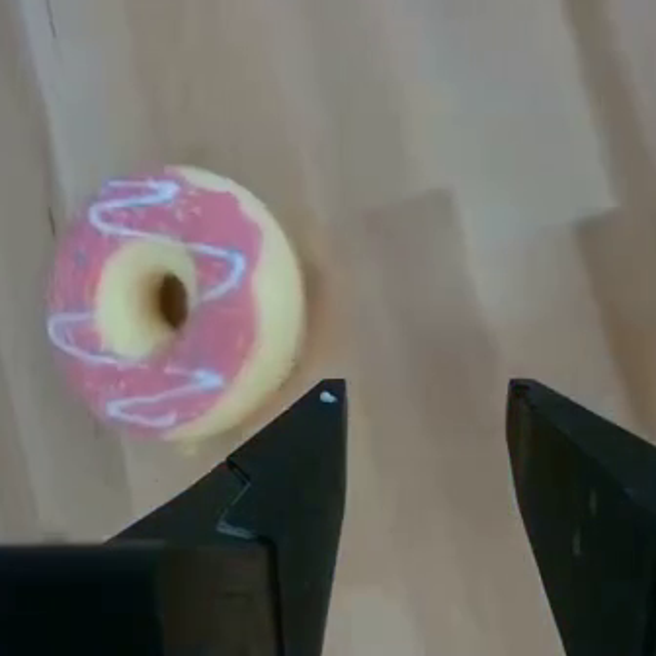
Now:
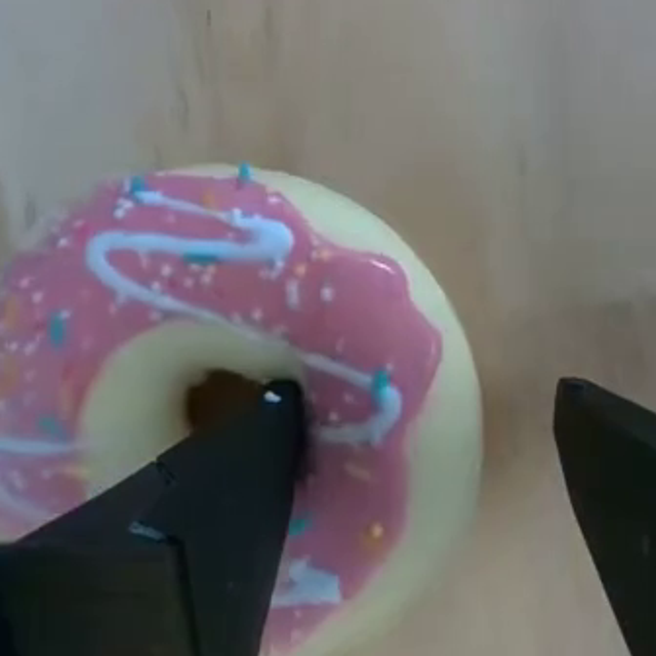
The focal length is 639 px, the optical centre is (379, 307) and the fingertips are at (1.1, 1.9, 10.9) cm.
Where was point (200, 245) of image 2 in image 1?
[138, 200]
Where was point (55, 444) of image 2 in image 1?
[84, 314]
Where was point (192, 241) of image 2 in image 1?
[134, 199]
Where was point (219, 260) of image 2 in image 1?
[147, 205]
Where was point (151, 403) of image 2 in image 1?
[124, 287]
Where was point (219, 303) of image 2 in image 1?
[147, 227]
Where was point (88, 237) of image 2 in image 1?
[91, 202]
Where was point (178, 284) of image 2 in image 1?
[130, 221]
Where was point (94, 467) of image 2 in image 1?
[103, 325]
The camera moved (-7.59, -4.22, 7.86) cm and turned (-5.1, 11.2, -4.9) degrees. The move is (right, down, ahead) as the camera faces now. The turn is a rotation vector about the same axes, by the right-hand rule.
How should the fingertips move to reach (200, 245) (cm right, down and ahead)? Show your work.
Match in image 1: (138, 200)
Lens distortion: small
Corrected for the turn = (138, 200) rotated by (5.1, -11.2, 4.9) degrees = (-11, 98)
Parallax in x = -11 - 200 = -211 px
Pixels from centre = -11 - 379 = -390 px
Depth = (focal length * move right - pixels from centre * move ahead) / parallax = (639 * (-7.59) - (-390) * 7.86) / (-211) = (-4850.01 - (-3065.4)) / (-211) = -1784.61 / (-211) = 8.5 cm
Right of the camera = (x - centre x) * depth / focal length = (200 - 379) * 8.5 / 639 = -2.4 cm
Down from the camera = (y - centre y) * depth / focal length = (245 - 307) * 8.5 / 639 = -0.8 cm
Offset = (right, down, depth) - fingertips = (-2.4, -0.8, 8.5) - (1.1, 1.9, 10.9) = (-3.5, -2.7, -2.4) cm
Would the fingertips close on that exact spot? no
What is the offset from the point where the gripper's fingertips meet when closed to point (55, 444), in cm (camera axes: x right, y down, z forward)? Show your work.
Match in image 1: (84, 314)
Lens distortion: small
Corrected for the turn = (84, 314) rotated by (5.1, -11.2, 4.9) degrees = (-84, 220)
Parallax in y = 220 - 444 = -224 px
Pixels from centre = 220 - 307 = -87 px
Depth = (focal length * move down - pixels from centre * move ahead) / parallax = (639 * (-4.22) - (-87) * 7.86) / (-224) = (-2696.58 - (-683.82)) / (-224) = -2012.76 / (-224) = 9.0 cm
Right of the camera = (x - centre x) * depth / focal length = (55 - 379) * 9.0 / 639 = -4.6 cm
Down from the camera = (y - centre y) * depth / focal length = (444 - 307) * 9.0 / 639 = 1.9 cm
Offset = (right, down, depth) - fingertips = (-4.6, 1.9, 9.0) - (1.1, 1.9, 10.9) = (-5.7, 0.0, -1.9) cm
Would the fingertips close on that exact spot? no
